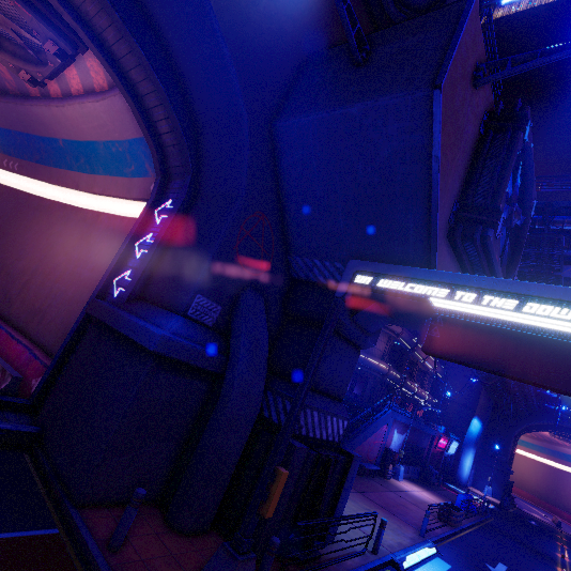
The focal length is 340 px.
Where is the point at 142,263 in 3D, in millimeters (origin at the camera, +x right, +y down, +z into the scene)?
(-4466, -697, 11031)

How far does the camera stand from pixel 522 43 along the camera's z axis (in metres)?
57.2

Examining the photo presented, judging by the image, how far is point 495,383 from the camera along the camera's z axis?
3023 cm

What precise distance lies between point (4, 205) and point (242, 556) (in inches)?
893

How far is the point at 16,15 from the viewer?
11833 mm

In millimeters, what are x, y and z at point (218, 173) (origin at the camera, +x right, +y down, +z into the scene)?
(-2055, -3493, 10759)

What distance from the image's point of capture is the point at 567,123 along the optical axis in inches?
2490

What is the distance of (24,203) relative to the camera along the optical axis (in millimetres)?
19909

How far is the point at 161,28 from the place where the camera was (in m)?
9.74

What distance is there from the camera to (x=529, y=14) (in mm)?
58521

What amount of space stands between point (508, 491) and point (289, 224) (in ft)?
156

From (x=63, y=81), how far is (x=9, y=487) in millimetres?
15444

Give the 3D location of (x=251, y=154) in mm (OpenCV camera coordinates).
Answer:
(-944, -3779, 9875)

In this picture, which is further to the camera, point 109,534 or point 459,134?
point 459,134

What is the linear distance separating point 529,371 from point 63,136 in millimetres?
21102

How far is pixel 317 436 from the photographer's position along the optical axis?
10.4 meters

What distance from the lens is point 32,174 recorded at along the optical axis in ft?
65.6

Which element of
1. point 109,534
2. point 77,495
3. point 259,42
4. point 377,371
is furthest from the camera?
point 377,371

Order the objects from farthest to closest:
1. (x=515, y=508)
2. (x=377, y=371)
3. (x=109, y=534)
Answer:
1. (x=515, y=508)
2. (x=377, y=371)
3. (x=109, y=534)

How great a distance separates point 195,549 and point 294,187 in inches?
373

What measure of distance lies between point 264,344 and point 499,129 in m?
8.67

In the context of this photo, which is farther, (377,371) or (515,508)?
(515,508)

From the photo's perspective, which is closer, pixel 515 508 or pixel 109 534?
pixel 109 534
